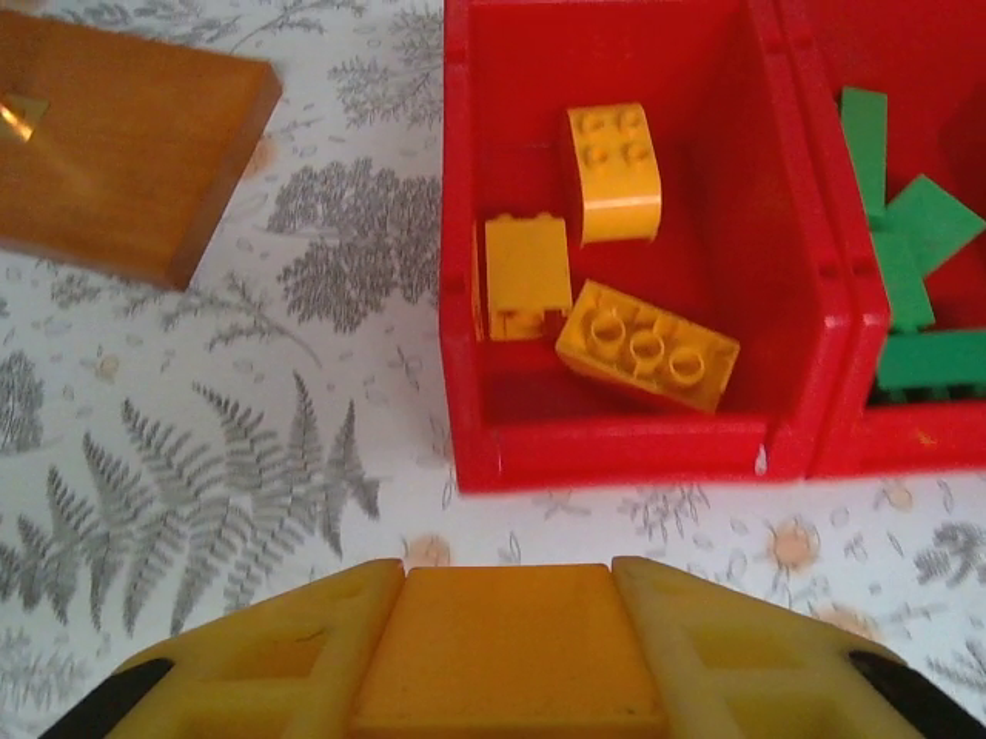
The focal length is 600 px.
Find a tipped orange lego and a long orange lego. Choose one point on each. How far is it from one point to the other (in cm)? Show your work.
Tipped orange lego: at (527, 276), depth ≈ 22.9 cm
Long orange lego: at (647, 347), depth ≈ 23.4 cm
Difference in the image plane ≈ 5.4 cm
Depth difference = 23.4 − 22.9 = 0.5 cm
Distance = √(difference in the image plane² + depth difference²) = √(5.4² + 0.5²) = 5.4 cm
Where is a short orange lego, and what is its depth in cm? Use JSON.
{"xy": [615, 173], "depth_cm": 23.7}
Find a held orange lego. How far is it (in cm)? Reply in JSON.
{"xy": [509, 667], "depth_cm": 6.9}
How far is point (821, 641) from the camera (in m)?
0.065
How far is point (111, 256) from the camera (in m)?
0.257
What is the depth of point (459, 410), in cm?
18.8
